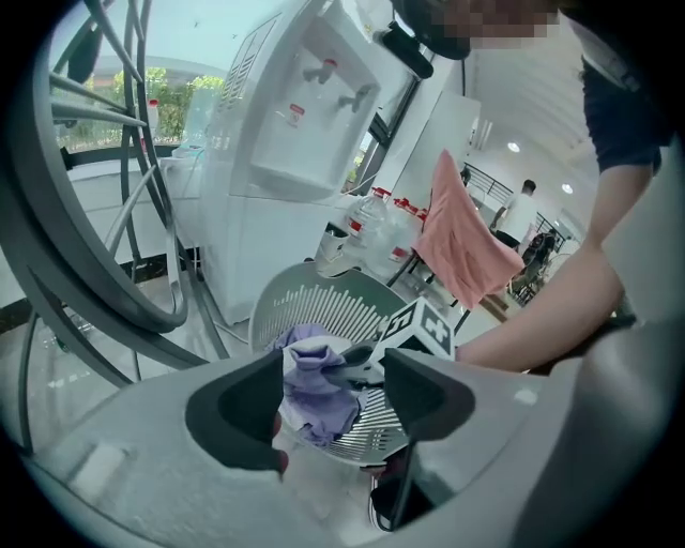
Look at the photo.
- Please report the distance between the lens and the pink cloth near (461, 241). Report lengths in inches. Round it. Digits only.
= 27
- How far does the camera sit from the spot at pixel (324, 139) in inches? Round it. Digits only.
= 12
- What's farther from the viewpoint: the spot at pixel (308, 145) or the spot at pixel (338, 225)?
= spot at pixel (338, 225)
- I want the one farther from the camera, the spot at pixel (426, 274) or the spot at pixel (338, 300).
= spot at pixel (426, 274)
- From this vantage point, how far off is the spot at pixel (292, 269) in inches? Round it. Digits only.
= 12
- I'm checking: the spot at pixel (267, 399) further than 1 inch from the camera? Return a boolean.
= True
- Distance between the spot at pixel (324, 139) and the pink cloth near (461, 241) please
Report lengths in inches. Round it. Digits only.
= 30
